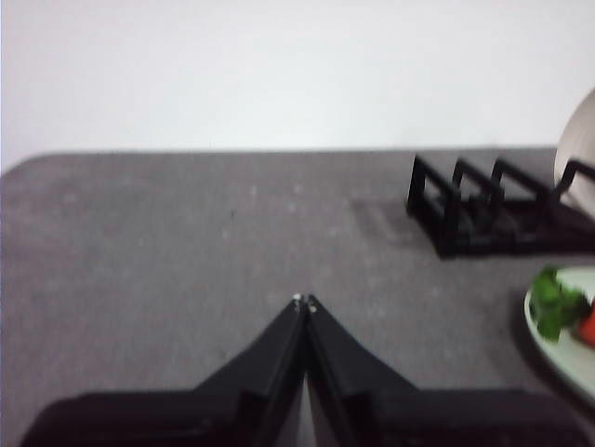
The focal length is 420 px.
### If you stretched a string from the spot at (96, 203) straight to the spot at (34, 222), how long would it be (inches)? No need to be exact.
About 3 inches

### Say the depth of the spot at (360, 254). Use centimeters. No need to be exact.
About 45 centimeters

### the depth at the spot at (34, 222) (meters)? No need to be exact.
About 0.49 meters

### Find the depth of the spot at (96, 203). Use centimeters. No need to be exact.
About 54 centimeters

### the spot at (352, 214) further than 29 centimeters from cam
Yes

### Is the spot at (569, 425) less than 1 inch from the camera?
No

